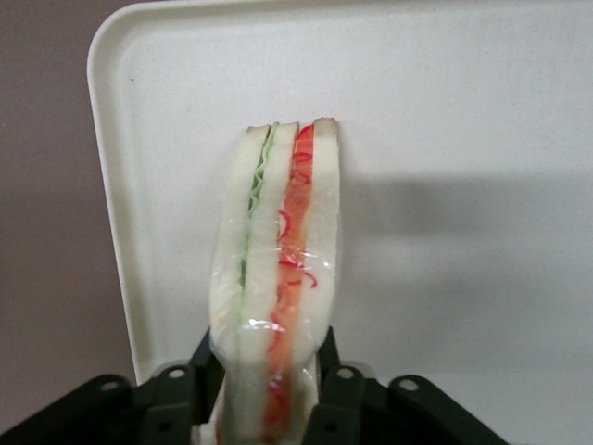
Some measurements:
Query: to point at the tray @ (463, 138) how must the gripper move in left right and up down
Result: right by 9.4 cm / up by 9.3 cm
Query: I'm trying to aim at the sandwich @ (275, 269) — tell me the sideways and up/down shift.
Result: right by 0.3 cm / up by 4.0 cm
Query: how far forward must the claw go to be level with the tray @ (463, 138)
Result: 2.8 cm
